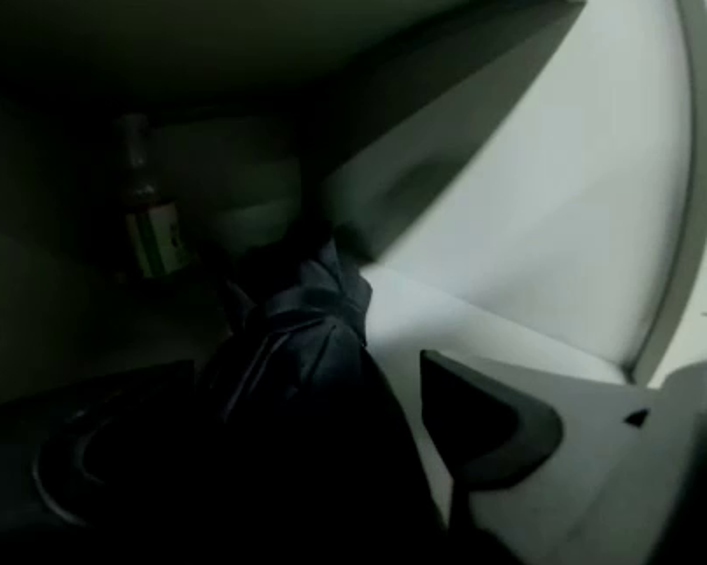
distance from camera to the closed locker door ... not found
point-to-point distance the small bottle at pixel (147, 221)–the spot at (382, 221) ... 0.247 meters
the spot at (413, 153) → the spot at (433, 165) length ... 0.020 meters
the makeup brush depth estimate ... not in view
